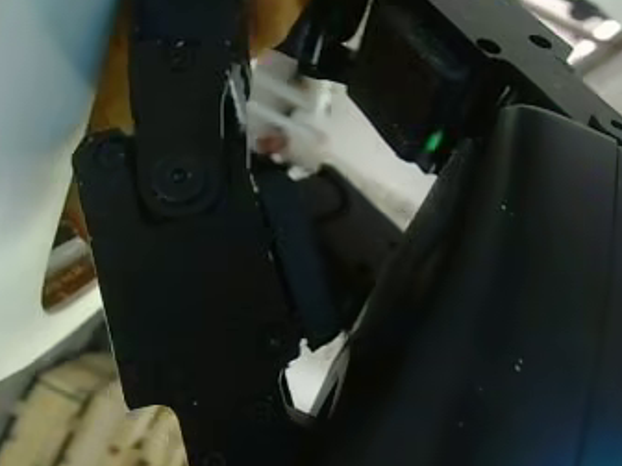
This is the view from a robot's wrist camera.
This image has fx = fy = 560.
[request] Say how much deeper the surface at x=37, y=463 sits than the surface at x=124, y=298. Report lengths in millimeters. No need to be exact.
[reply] Approximately 2725 millimetres.
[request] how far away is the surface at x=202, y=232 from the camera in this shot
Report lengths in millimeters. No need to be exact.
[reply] Approximately 76 millimetres.
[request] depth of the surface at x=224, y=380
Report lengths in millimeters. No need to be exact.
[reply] Approximately 72 millimetres.
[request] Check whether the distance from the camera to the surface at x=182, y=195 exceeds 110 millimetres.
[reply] No.
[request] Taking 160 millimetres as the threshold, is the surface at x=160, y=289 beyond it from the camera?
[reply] No.
